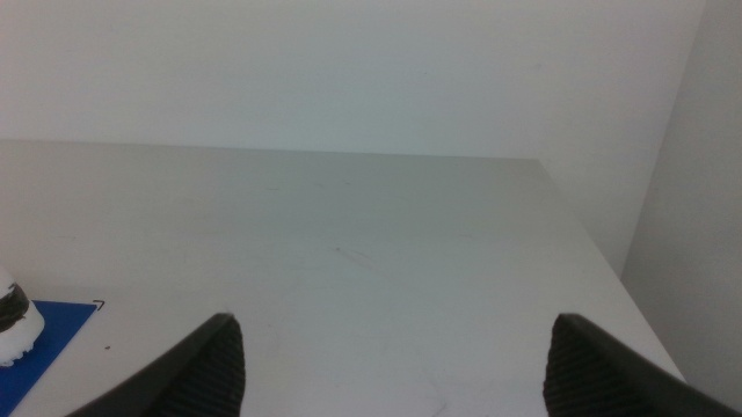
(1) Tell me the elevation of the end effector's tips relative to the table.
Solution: 15.1 cm
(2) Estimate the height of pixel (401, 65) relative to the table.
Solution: 10.9 cm
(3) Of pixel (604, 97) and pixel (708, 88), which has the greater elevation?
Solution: pixel (708, 88)
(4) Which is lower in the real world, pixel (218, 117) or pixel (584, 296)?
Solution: pixel (584, 296)
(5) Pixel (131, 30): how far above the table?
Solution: 13.7 cm
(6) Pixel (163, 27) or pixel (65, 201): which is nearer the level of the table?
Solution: pixel (65, 201)
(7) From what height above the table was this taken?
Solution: 23.4 cm
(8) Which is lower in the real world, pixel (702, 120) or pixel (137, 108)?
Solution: pixel (137, 108)
